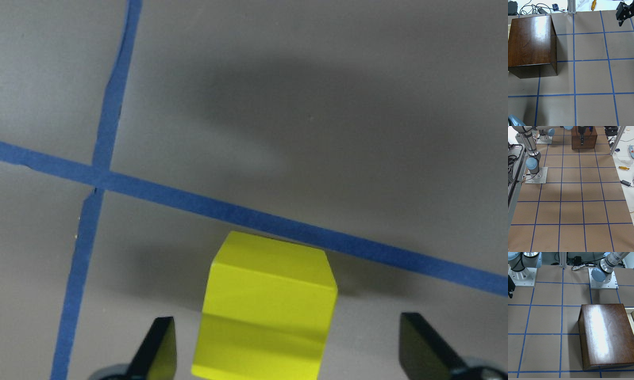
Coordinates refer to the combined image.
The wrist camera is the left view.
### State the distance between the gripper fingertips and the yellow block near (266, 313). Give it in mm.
26

